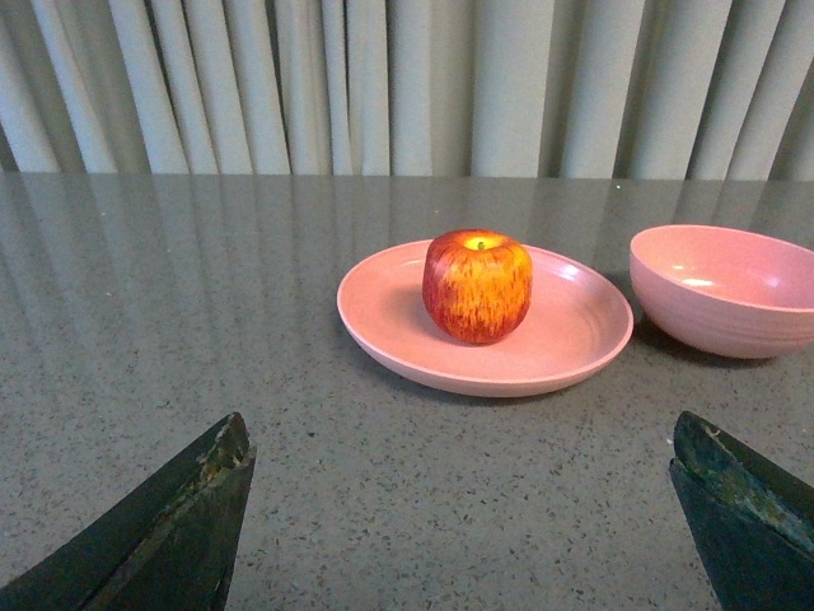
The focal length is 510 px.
- What is the remaining forward travel for the fingers to reach the plate @ 560,345?
A. 42 centimetres
B. 20 centimetres
C. 10 centimetres
D. 5 centimetres
- B
- Does the plate @ 560,345 appear on the left or right relative to the tool tip?
A. right
B. left
- A
